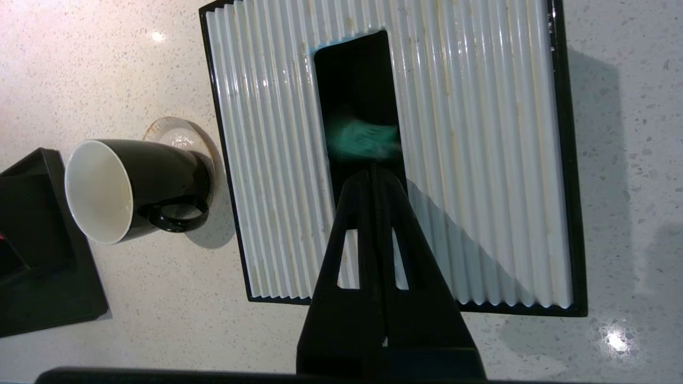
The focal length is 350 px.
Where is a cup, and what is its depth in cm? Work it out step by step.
Position in the image: (136, 182)
Endpoints: (137, 141), (137, 236)
Size in the image = 236 - 141 = 95 px
Real size: about 8.1 cm
Distance from the camera = focal length * real size / size in the image = 350 * 8.1 / 95 = 29.8 cm
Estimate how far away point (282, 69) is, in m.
0.14
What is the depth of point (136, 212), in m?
0.28
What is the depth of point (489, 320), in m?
0.26
